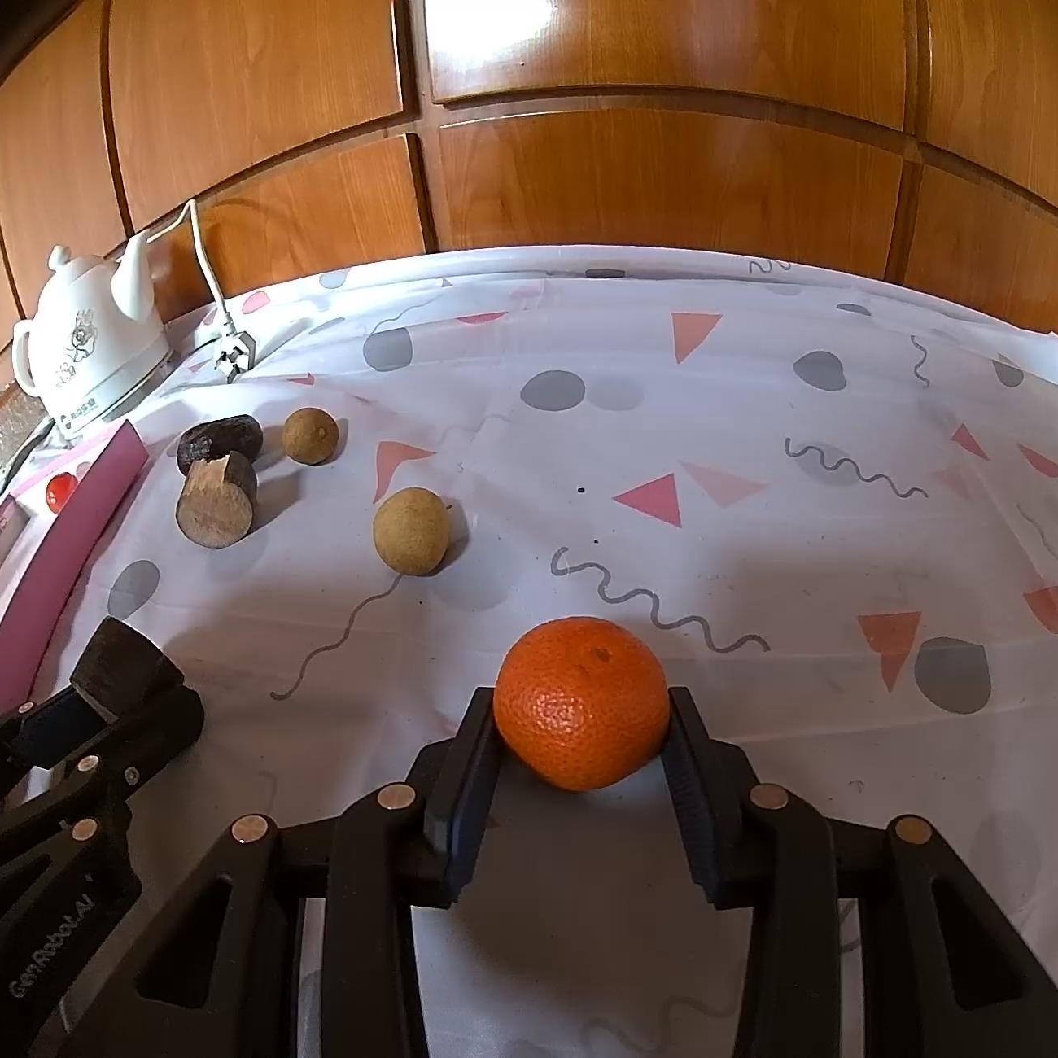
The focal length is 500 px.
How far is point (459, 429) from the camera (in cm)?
20.7
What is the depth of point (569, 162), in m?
0.281
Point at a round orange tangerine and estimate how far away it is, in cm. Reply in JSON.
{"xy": [581, 701], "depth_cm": 9.7}
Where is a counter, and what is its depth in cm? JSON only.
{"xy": [754, 422], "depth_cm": 20.6}
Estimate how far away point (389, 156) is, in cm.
27.6
